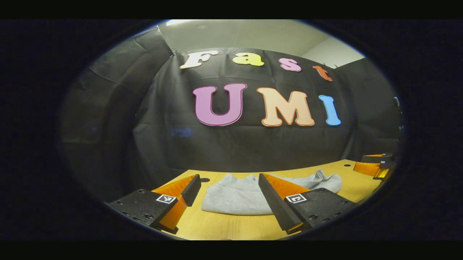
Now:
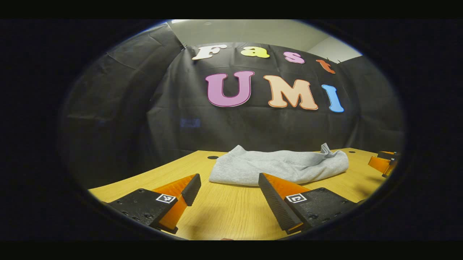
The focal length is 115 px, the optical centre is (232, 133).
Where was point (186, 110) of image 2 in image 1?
[173, 128]
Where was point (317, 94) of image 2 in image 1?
[313, 107]
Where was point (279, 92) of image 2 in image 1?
[273, 108]
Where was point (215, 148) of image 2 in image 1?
[206, 168]
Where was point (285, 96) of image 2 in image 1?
[280, 112]
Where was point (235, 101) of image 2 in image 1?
[226, 120]
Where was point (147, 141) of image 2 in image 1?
[136, 160]
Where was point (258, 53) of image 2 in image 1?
[252, 60]
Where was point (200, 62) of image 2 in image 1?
[188, 72]
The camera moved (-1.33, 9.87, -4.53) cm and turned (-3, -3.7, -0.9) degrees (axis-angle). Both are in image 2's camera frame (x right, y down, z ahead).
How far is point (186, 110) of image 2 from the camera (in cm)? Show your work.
Same point in image 1: (173, 128)
Lens distortion: too large to triangulate
Depth: about 71.6 cm
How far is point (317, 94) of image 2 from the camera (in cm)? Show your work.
Same point in image 1: (313, 107)
Lens distortion: too large to triangulate
Depth: about 59.9 cm
